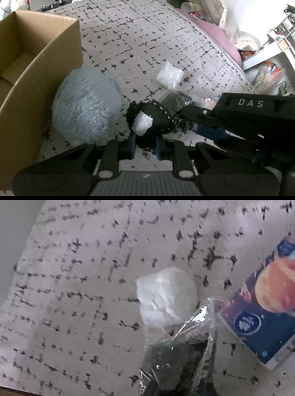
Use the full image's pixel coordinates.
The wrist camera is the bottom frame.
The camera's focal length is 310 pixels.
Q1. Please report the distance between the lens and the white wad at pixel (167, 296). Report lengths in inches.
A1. about 8.7 in

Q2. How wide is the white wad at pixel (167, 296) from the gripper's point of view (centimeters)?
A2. about 4.5 cm

